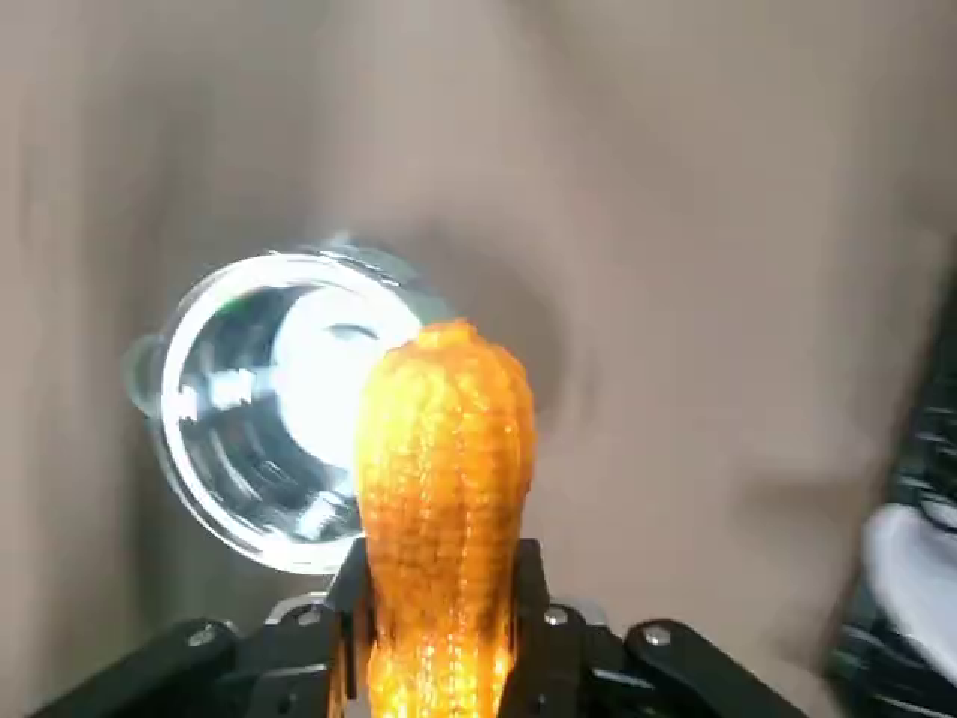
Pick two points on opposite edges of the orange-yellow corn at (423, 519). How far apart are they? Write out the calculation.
Actual size ≈ 3.5 cm
Edges: (362, 519), (519, 519)
Size in pixels = 519 − 362 = 157 px
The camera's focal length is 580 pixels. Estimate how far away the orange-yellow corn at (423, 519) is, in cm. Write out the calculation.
Distance = focal length × actual size ÷ size in pixels = 580 × 3.5 ÷ 157 = 12.9 cm
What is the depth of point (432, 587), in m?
0.125
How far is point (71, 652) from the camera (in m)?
0.639
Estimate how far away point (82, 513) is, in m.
0.619
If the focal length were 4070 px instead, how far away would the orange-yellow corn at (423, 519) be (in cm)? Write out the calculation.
Distance = focal length × actual size ÷ size in pixels = 4070 × 3.5 ÷ 157 = 90.7 cm
